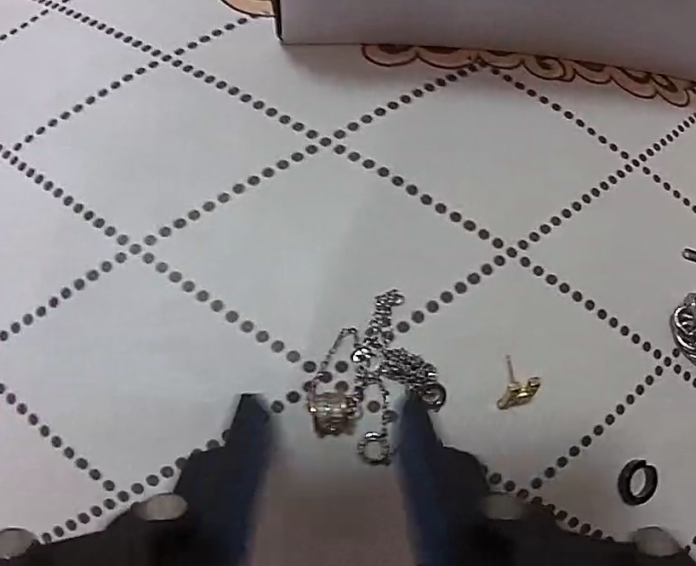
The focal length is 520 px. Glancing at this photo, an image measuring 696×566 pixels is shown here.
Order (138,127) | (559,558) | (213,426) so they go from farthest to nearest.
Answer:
(138,127) > (213,426) > (559,558)

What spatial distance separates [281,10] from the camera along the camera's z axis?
143 millimetres

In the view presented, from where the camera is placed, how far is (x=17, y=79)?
0.150 metres

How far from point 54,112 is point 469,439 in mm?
164

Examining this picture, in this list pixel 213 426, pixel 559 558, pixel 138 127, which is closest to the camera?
pixel 559 558

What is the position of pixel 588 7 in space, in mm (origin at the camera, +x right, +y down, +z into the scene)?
(79, -88, 139)

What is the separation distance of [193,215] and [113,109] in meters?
0.048

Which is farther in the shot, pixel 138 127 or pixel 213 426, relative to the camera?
pixel 138 127

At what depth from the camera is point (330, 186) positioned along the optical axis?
147mm

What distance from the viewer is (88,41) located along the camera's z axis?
15.6 cm

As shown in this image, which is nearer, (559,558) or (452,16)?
(559,558)

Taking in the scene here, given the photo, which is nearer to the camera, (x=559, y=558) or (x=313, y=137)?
(x=559, y=558)

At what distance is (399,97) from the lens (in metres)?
0.157

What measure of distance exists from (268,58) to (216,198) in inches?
2.07

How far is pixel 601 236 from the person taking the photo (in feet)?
0.492

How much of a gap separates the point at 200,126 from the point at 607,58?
0.486ft

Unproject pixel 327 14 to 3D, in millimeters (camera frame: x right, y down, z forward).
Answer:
(-6, -82, 146)

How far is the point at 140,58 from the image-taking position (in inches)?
6.10

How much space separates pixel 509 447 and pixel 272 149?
0.354 ft

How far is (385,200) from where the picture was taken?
5.80 inches

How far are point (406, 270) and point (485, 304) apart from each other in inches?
0.95

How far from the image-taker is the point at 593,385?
13.8 cm

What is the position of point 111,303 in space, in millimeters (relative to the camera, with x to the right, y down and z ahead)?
(-65, 6, 134)
